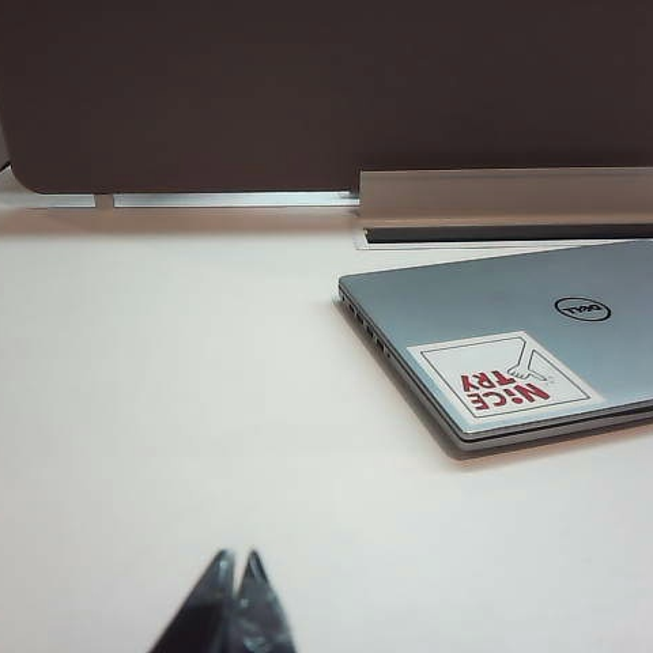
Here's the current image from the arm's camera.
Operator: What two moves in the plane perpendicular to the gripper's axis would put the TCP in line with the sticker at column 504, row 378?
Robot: 0.141 m right, then 0.145 m down
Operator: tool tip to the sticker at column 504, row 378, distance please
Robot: 0.341 m
